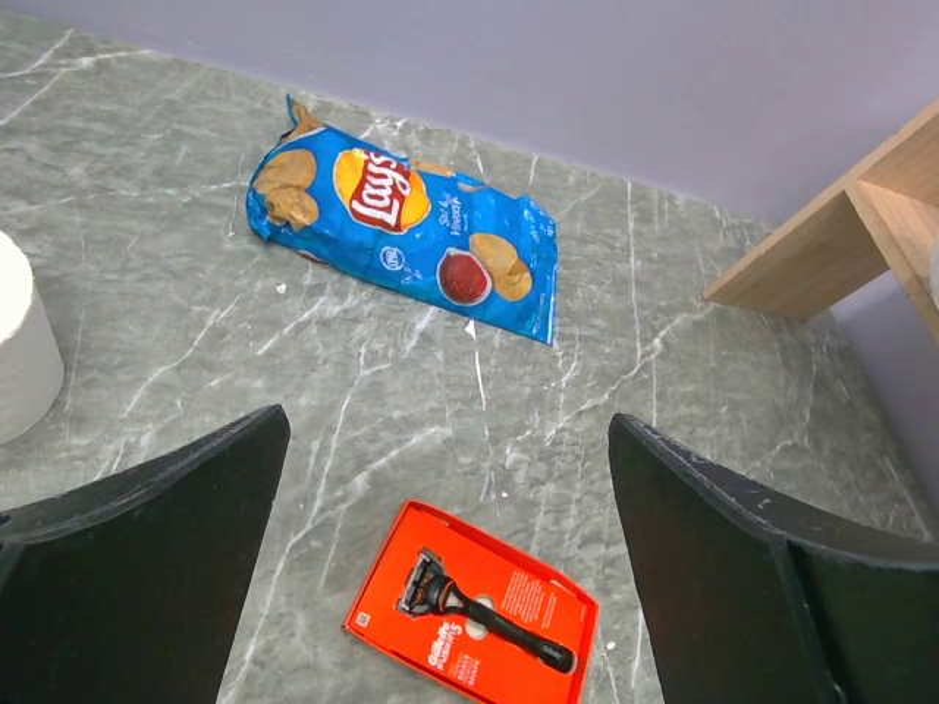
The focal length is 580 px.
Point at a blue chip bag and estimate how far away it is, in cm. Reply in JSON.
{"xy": [415, 228], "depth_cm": 53.9}
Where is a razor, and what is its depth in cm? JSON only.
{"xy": [432, 593], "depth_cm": 39.9}
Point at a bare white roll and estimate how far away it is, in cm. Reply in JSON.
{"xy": [31, 360], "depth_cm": 32.9}
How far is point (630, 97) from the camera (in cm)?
69.2
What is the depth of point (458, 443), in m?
0.485
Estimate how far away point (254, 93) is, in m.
0.596
